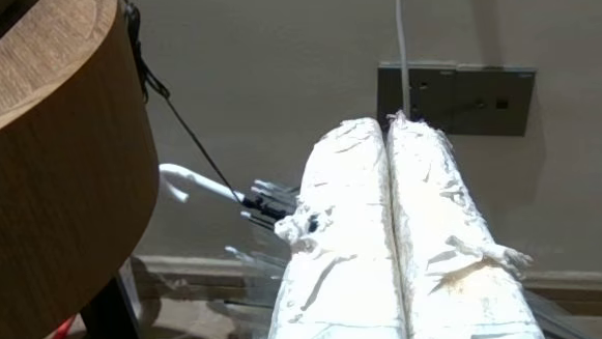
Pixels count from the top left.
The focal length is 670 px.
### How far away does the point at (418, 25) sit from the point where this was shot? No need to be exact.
roughly 29 in

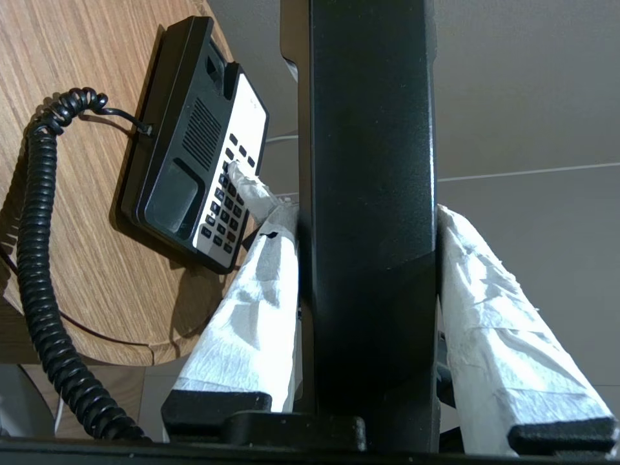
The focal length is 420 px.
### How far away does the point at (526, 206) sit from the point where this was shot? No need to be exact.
roughly 39 in

